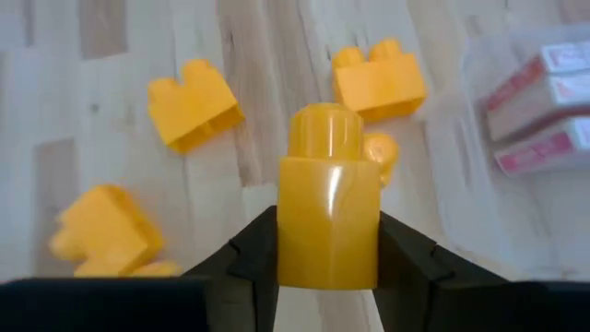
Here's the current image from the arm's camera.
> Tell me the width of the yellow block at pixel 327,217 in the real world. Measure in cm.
3.1 cm
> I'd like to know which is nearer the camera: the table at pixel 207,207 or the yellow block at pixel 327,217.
the yellow block
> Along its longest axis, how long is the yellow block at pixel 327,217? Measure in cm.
5.7 cm
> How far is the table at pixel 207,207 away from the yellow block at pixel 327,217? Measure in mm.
179 mm
